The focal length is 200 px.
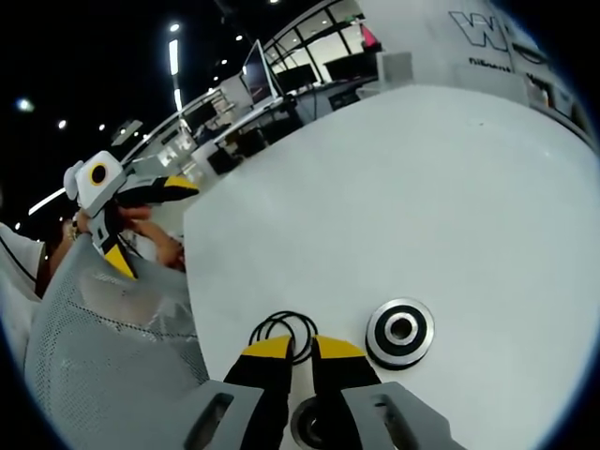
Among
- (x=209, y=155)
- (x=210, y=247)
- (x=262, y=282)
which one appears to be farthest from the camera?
(x=209, y=155)

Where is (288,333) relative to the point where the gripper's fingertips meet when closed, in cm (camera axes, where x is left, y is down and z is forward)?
(1.5, 1.3, 1.7)

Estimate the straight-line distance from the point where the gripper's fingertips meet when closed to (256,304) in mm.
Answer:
67

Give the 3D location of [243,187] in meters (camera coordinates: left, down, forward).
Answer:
(0.123, -0.105, 0.388)

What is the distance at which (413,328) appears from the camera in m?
0.090

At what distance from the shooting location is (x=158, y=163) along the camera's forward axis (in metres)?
3.817

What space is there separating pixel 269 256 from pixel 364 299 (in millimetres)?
112

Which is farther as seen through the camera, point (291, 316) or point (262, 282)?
point (262, 282)

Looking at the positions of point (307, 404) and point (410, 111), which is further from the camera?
point (410, 111)

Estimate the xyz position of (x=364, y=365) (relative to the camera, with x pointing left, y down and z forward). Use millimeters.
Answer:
(-27, 57, 72)

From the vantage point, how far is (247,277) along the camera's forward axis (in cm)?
20.1

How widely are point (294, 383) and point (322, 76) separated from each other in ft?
13.762

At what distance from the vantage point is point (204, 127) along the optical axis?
9.800 feet

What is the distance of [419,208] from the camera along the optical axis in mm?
172

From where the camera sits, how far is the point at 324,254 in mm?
183

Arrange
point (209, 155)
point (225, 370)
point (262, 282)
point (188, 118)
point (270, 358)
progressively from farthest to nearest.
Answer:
point (209, 155), point (188, 118), point (262, 282), point (225, 370), point (270, 358)

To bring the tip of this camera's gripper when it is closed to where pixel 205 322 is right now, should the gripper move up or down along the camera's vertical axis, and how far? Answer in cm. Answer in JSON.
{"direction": "down", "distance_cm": 2.9}

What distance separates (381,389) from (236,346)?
0.453 ft

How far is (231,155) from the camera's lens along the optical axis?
3470 millimetres

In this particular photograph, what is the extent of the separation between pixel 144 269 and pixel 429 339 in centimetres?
32.6

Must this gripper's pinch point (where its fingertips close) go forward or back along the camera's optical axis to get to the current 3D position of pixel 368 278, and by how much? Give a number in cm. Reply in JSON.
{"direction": "forward", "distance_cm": 2.2}

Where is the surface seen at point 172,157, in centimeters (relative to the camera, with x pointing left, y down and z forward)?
(327.2, -201.8, 391.4)

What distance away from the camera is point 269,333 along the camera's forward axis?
0.484 ft

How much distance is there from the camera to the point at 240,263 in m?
0.222

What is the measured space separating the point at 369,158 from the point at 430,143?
4.39 inches

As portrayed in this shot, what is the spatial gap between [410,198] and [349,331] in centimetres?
14.8
